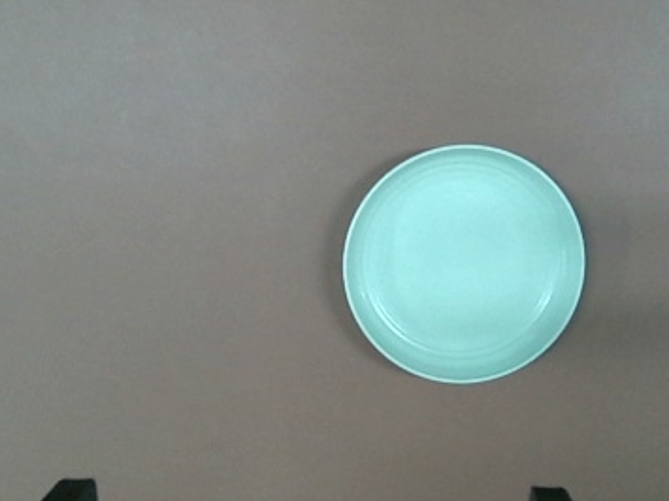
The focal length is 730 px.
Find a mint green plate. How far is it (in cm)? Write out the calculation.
Position in the image: (464, 243)
Endpoints: (379, 348), (550, 178)
Apparent size = √((550 − 379)² + (348 − 178)²) = 241 px
Real size ≈ 19.8 cm
Distance = focal length × real size / apparent size = 730 × 19.8 / 241 = 60.0 cm
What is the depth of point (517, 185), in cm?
60.8
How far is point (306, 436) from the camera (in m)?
0.648
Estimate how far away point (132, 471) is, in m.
0.653
